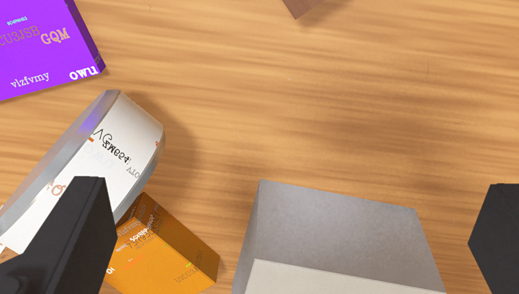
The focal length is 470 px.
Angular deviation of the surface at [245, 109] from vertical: 90 degrees
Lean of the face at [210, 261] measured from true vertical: 0 degrees
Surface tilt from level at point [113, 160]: 59 degrees
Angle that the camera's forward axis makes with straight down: 33 degrees
